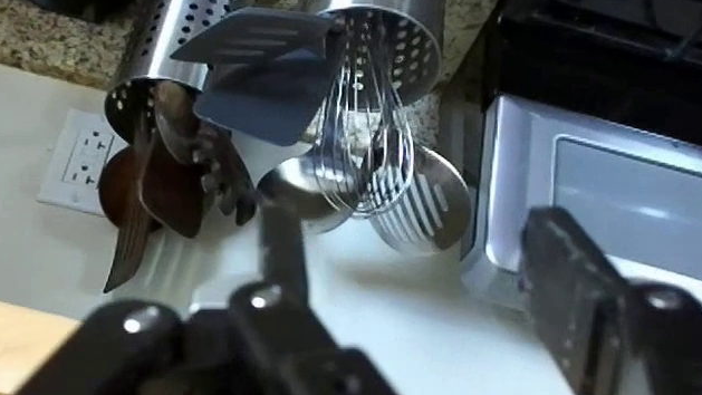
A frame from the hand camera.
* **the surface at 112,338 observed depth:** 110 mm
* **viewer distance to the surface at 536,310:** 167 mm
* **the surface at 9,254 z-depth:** 709 mm
